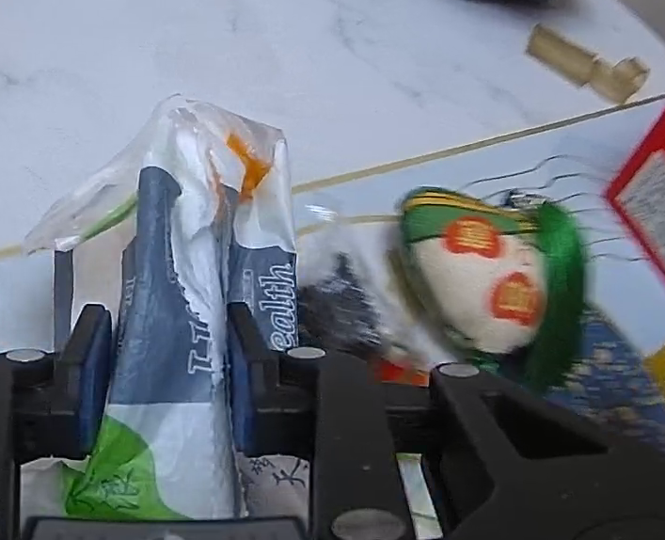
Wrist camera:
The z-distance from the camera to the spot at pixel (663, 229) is 13.8 in.
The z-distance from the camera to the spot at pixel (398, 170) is 13.1 in.
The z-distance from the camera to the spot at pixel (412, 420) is 4.0 in.
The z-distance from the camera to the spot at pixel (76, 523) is 2.5 in.
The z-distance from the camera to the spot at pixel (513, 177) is 14.2 in.
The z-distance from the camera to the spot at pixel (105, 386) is 4.6 in.
